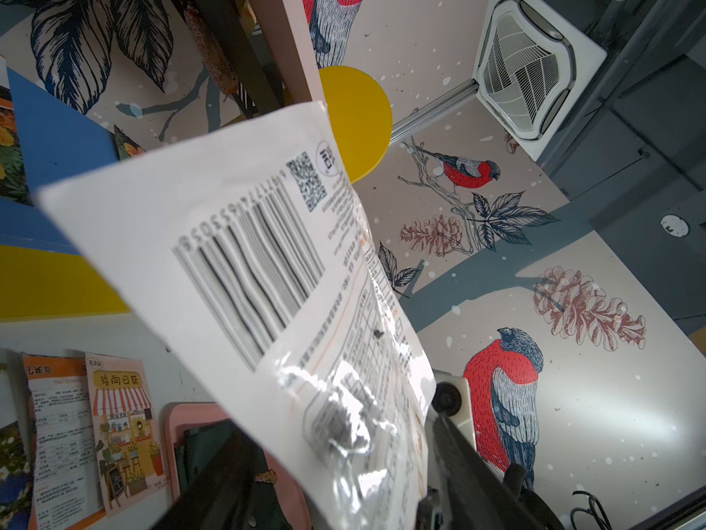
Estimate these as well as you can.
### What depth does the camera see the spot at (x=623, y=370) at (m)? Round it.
Seen from the camera, the spot at (x=623, y=370) lies at a depth of 0.68 metres.

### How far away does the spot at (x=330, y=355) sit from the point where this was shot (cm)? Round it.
From the lens, the spot at (x=330, y=355) is about 9 centimetres away.

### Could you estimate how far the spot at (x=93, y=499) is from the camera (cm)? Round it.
The camera sees the spot at (x=93, y=499) at a depth of 32 centimetres.

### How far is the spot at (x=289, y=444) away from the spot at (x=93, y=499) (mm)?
In the real scene, the spot at (x=289, y=444) and the spot at (x=93, y=499) are separated by 412 millimetres, point to point.

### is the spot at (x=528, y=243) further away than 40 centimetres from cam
Yes

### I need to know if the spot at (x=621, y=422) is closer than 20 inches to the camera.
No

